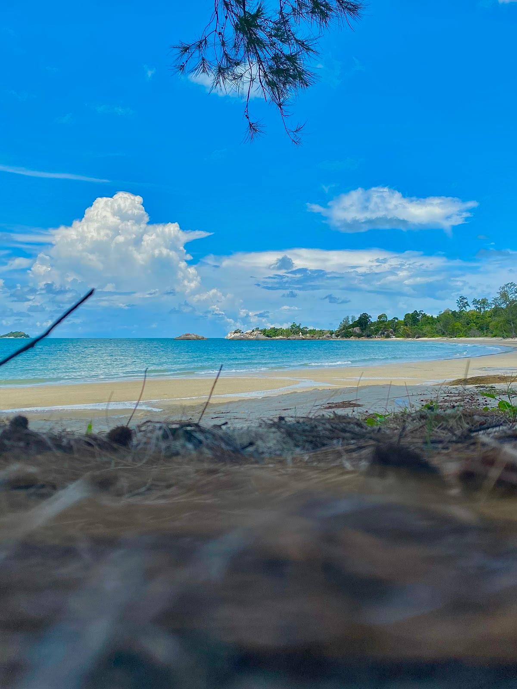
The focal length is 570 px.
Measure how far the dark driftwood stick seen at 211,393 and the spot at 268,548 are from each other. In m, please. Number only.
0.189
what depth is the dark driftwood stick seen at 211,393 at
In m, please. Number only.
0.419
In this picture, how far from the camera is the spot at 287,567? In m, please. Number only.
0.232
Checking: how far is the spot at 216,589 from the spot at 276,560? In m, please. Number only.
0.027
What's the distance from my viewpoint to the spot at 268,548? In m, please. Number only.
0.240
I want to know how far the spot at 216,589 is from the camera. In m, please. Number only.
0.224
